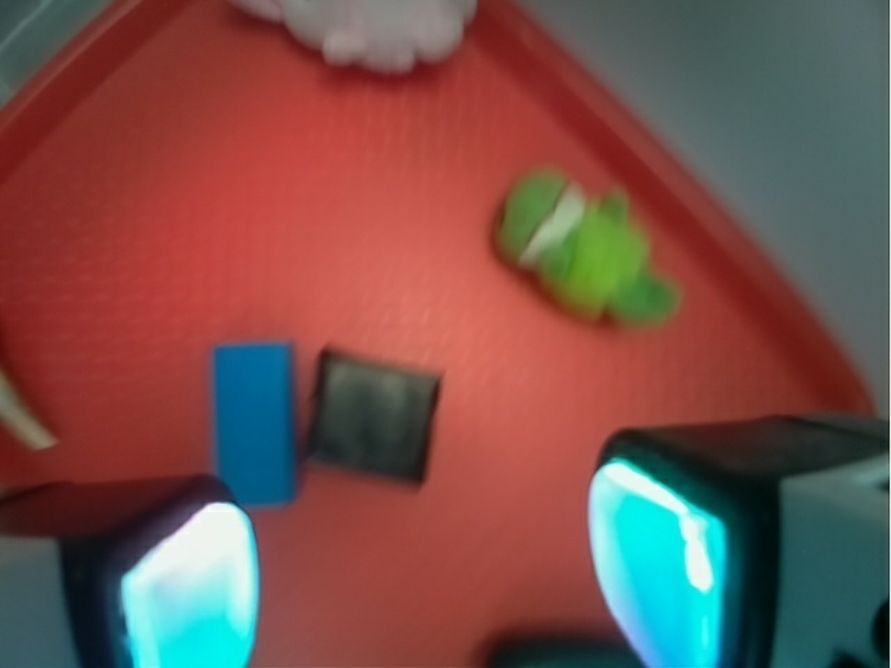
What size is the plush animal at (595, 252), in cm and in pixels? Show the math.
True size ≈ 7.9 cm
Endpoints: (515, 187), (672, 315)
Size in pixels = √((672 − 515)² + (315 − 187)²) = 203 px
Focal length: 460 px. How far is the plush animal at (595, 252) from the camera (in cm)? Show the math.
Distance from the camera = focal length × true size / size in pixels = 460 × 7.9 / 203 = 17.9 cm
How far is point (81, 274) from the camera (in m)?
0.181
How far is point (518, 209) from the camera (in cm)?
17.7
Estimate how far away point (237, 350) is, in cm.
17.1
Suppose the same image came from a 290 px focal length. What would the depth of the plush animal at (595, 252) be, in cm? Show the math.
Distance from the camera = focal length × true size / size in pixels = 290 × 7.9 / 203 = 11.3 cm
